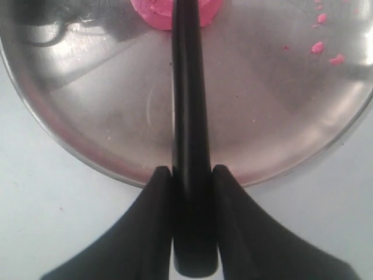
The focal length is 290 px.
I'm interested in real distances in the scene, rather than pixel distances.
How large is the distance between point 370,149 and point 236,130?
3.83 inches

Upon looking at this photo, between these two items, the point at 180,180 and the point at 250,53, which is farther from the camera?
the point at 250,53

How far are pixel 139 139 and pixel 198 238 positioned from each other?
0.11 metres

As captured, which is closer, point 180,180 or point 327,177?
point 180,180

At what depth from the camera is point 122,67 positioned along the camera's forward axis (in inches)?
8.18

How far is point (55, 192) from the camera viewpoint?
20.6 cm

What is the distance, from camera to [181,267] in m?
0.11

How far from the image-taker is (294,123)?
20.4 centimetres

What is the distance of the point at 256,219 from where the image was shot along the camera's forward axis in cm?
8.0

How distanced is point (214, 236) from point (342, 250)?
0.14m

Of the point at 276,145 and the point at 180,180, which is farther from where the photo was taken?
the point at 276,145

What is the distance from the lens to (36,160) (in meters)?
0.21

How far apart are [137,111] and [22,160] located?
0.297 ft

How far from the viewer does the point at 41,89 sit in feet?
0.67

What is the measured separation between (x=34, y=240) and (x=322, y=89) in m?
0.23

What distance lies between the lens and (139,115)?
205mm

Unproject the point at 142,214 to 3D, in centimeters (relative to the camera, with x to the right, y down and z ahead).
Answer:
(-1.3, 2.6, 8.5)

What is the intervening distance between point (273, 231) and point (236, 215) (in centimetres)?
1.1

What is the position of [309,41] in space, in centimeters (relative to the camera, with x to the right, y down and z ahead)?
(9.0, -6.2, 21.1)

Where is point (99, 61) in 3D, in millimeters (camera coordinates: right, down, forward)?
(-62, -47, 208)

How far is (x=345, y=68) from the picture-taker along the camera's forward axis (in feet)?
0.68
